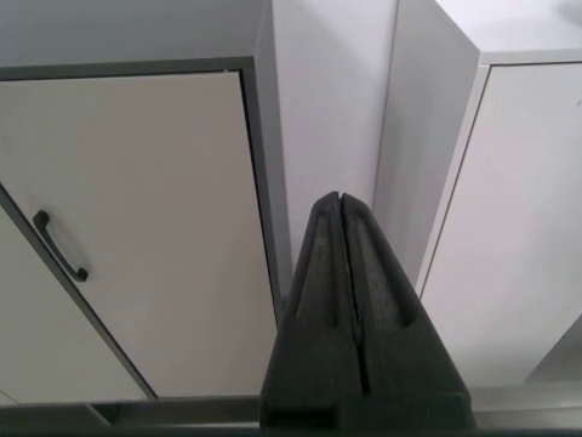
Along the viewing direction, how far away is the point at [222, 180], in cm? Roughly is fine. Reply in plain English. The point at [222, 180] appears at a camera distance of 36 cm.
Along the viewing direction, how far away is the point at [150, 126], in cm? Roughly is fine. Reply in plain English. The point at [150, 126] appears at a camera distance of 32 cm.
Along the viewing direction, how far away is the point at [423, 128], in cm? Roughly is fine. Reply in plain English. The point at [423, 128] appears at a camera distance of 43 cm.
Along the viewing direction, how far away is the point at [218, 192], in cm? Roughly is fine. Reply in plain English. The point at [218, 192] appears at a camera distance of 37 cm.
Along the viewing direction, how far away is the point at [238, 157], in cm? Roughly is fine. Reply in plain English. The point at [238, 157] appears at a camera distance of 34 cm.
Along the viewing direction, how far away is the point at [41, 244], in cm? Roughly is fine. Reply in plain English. The point at [41, 244] appears at a camera distance of 43 cm.
